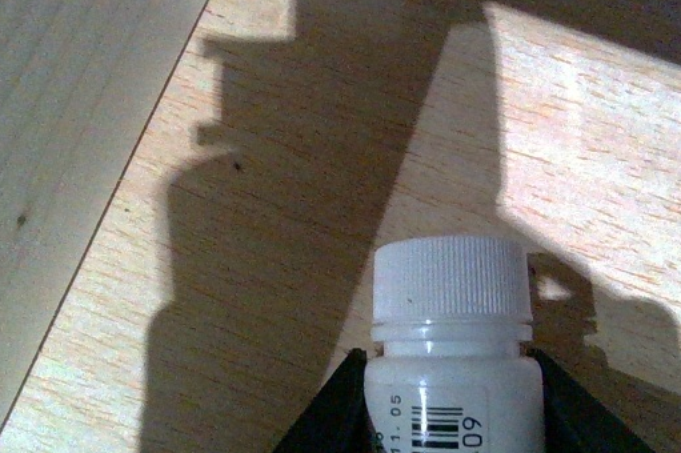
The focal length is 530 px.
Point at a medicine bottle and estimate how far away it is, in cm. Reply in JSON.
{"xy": [453, 447], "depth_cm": 7.7}
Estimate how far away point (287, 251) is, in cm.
11.8
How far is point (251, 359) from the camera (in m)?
0.114
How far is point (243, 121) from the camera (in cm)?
12.4
